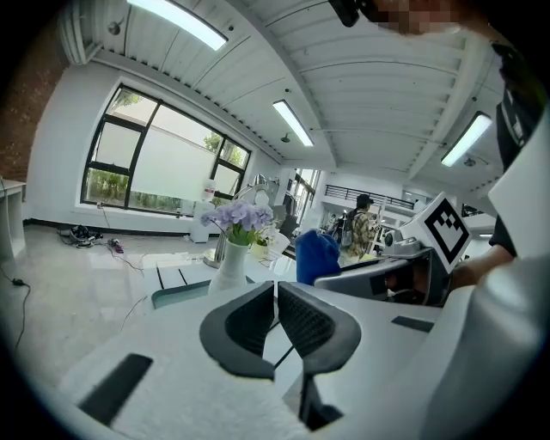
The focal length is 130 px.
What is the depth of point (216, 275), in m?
0.29
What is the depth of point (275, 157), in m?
4.04
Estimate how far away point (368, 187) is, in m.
5.34
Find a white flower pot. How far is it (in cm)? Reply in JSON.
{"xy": [229, 275], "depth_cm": 28.5}
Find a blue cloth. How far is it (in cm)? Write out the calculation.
Pixel: (318, 253)
Edges: (295, 258), (338, 256)
Size in the image = √((338 - 295)² + (258 - 256)²) = 43 px
Real size ≈ 5.3 cm
Distance = focal length · real size / size in the image = 130 · 5.3 / 43 = 16.0 cm
